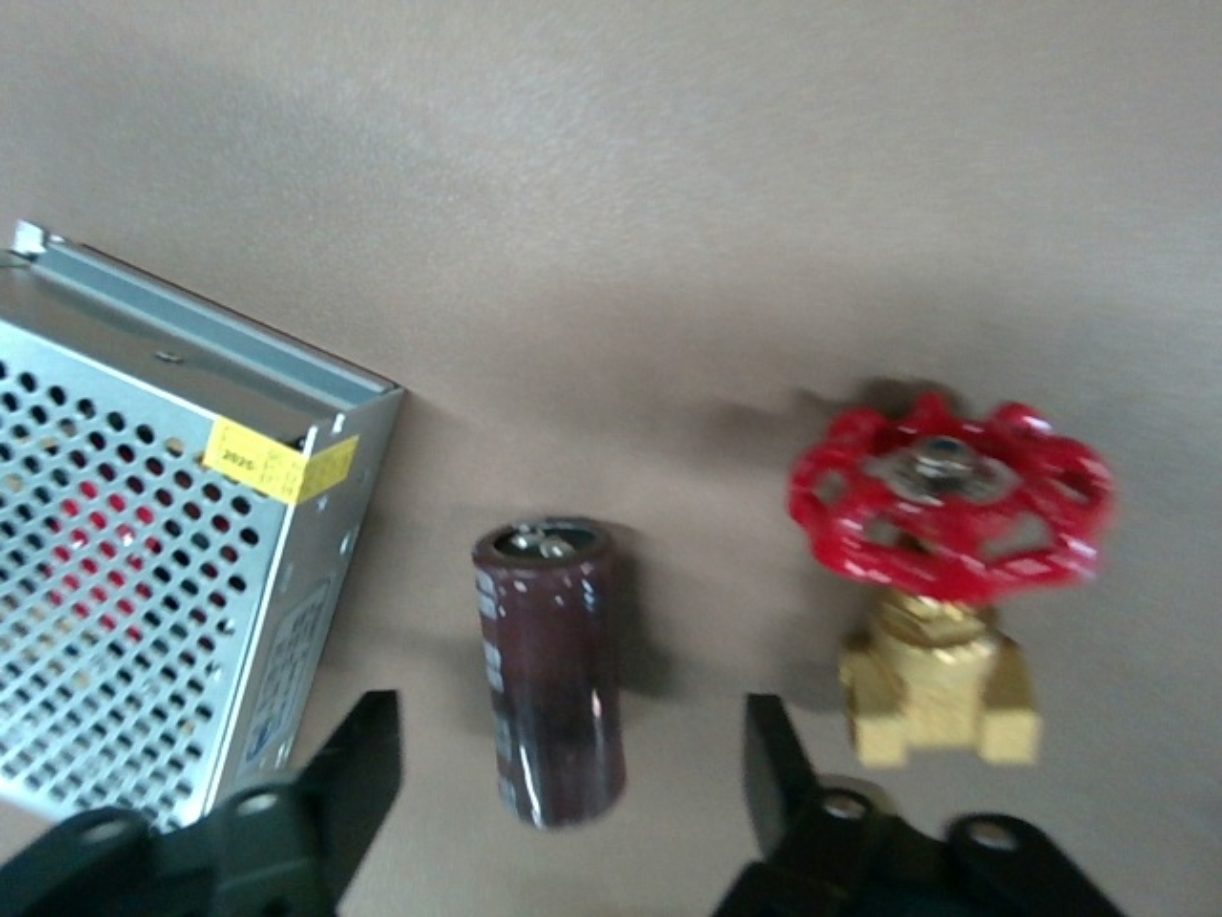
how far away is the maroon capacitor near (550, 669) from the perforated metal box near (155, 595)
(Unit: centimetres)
7.9 centimetres
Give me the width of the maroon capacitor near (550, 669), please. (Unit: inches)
1.1 inches
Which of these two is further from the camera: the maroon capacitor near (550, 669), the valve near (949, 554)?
The maroon capacitor
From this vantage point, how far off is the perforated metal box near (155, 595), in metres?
0.145 metres
